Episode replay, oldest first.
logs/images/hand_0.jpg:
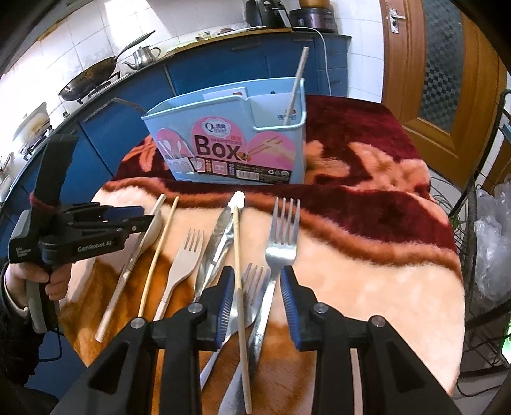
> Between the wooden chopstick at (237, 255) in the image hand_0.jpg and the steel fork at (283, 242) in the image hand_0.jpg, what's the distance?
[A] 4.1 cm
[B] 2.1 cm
[A] 4.1 cm
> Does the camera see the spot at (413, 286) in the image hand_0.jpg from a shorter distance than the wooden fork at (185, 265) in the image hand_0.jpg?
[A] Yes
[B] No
[A] Yes
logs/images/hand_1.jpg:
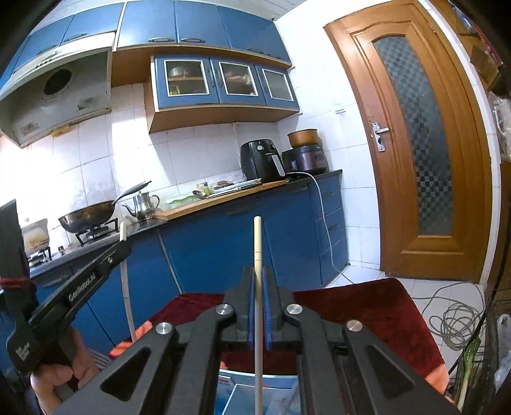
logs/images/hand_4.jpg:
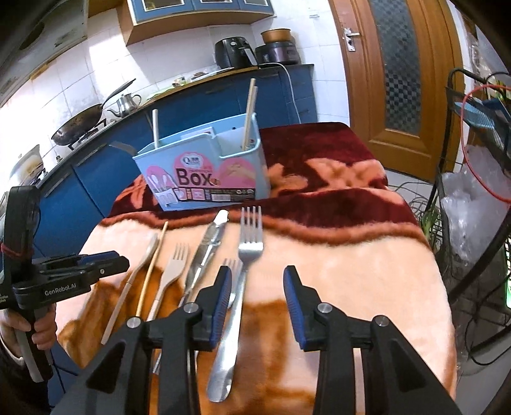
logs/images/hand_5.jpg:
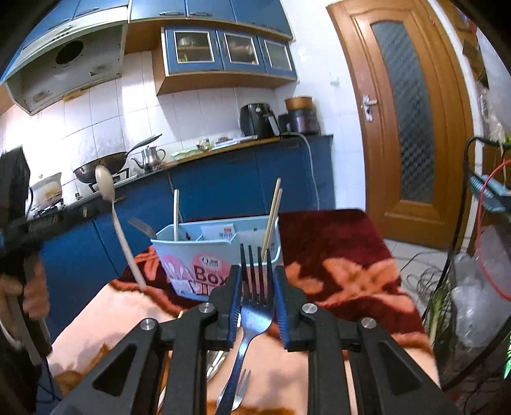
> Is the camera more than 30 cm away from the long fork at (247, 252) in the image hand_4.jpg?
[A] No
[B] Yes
[A] No
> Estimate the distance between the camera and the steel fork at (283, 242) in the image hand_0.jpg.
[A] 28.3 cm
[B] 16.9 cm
[B] 16.9 cm
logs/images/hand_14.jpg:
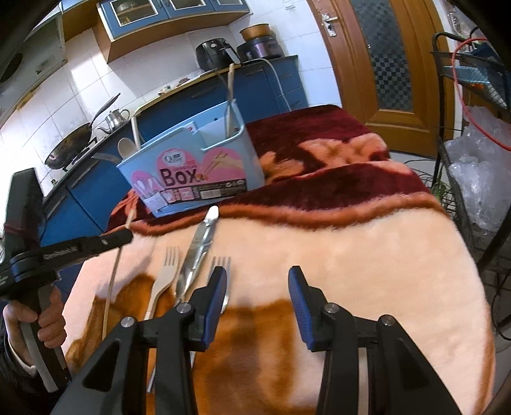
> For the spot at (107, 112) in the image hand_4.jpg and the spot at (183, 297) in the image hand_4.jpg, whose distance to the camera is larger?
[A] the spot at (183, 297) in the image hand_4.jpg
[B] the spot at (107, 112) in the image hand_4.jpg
[B] the spot at (107, 112) in the image hand_4.jpg
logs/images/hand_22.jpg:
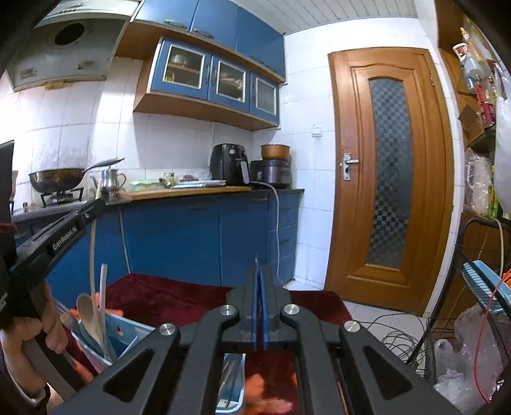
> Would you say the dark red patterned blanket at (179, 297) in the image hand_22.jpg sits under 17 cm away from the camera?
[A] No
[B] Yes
[A] No
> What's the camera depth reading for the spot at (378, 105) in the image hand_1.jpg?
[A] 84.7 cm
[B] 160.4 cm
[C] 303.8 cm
[A] 84.7 cm
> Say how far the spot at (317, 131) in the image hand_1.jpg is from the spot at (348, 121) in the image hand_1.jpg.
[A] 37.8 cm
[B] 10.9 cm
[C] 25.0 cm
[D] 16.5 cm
[C] 25.0 cm
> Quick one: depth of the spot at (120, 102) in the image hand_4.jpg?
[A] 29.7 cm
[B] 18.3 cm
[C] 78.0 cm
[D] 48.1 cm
[C] 78.0 cm
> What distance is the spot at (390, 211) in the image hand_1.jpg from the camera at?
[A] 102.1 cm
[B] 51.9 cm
[A] 102.1 cm
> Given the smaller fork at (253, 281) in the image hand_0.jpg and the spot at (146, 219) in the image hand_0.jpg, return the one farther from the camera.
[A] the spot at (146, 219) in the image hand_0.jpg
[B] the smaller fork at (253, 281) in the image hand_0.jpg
[A] the spot at (146, 219) in the image hand_0.jpg
